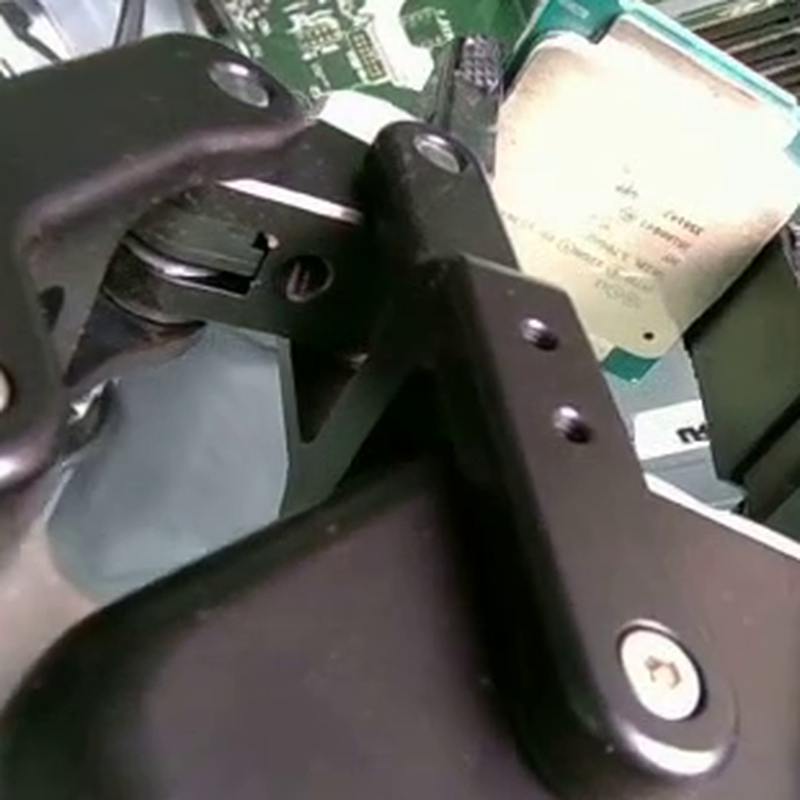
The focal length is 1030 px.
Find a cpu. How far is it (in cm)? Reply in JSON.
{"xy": [636, 197], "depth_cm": 14.7}
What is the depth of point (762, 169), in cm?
14.5
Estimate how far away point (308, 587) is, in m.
0.07
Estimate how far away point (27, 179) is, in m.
0.08
